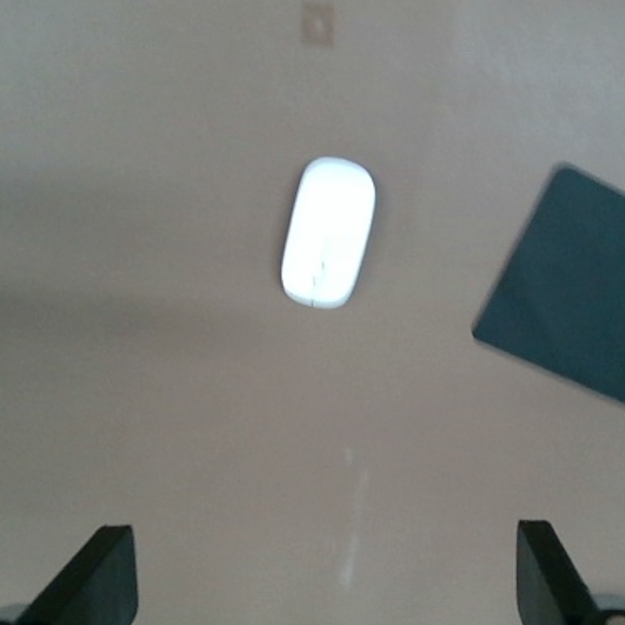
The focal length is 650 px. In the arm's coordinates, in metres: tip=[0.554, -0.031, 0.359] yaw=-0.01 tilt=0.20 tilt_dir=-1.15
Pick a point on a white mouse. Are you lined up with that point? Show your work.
White mouse: pixel (329, 229)
Spot straight below the gripper: (317, 253)
Error right in the picture ≈ 0.010 m
Error up in the picture ≈ 0.019 m
Picture right, in the arm's axes = (cos(yaw), sin(yaw)) = (cos(-0.01), sin(-0.01)) = (1.000, -0.010)
Picture up, in the arm's axes = (-sin(yaw), cos(yaw)) = (0.010, 1.000)
Move = error right * picture right + error up * picture up = 0.010 * (1.000, -0.010) + 0.019 * (0.010, 1.000) = (0.010, 0.019) m
New position = tip + move = (0.554, -0.031) + (0.010, 0.019) = (0.564, -0.012) m
Length of the move = sqrt(0.010^2 + 0.019^2) = 0.021 m
Lined up (within 0.02 m)? 0.021 >= 0.02, so no
